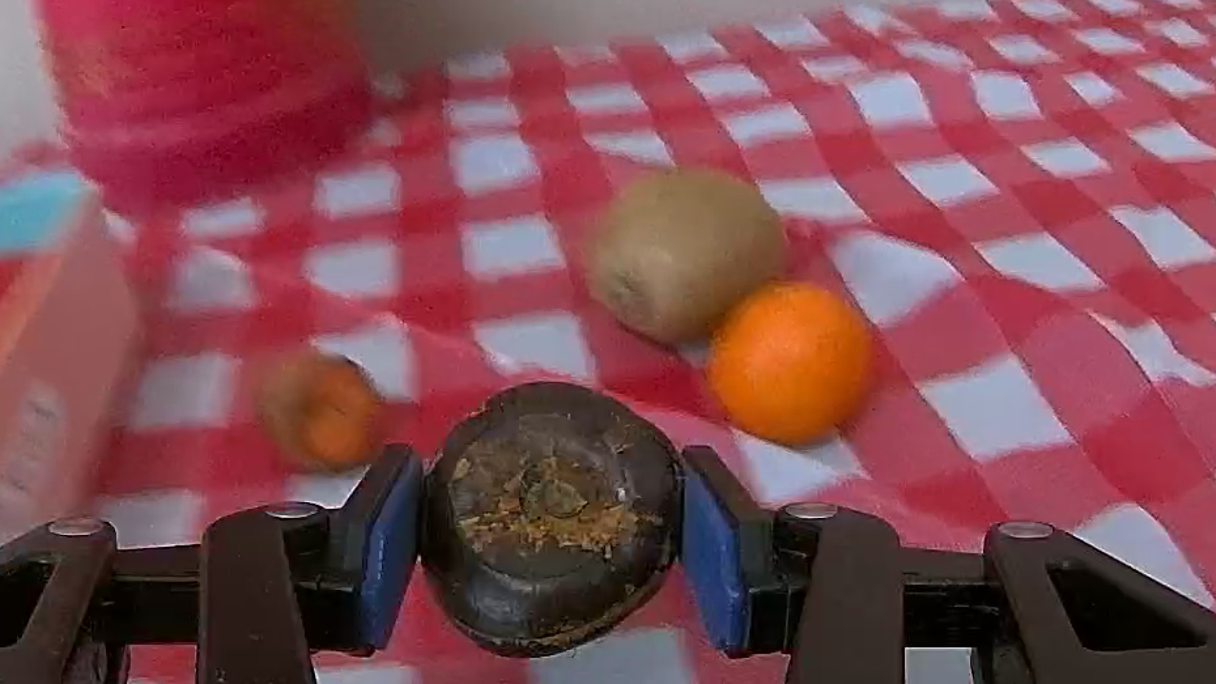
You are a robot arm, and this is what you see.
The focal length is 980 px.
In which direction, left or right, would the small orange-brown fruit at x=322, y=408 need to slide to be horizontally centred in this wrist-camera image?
right
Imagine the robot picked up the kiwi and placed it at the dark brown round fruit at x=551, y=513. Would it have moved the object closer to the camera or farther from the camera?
closer
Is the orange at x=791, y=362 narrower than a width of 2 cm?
no
